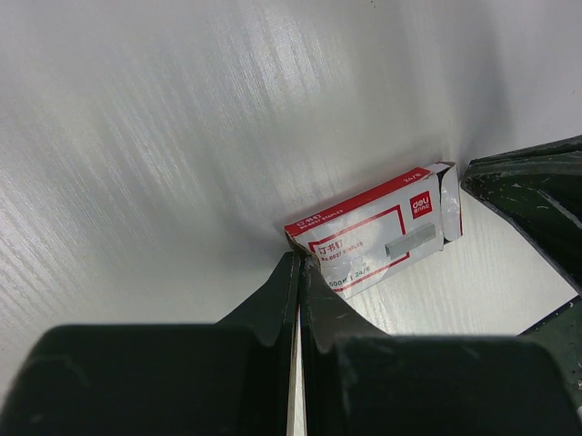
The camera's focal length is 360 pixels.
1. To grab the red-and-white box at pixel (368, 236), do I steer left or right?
Right, judging by the image.
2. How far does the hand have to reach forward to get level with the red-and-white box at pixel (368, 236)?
Roughly 0.6 centimeters ahead of the tips.
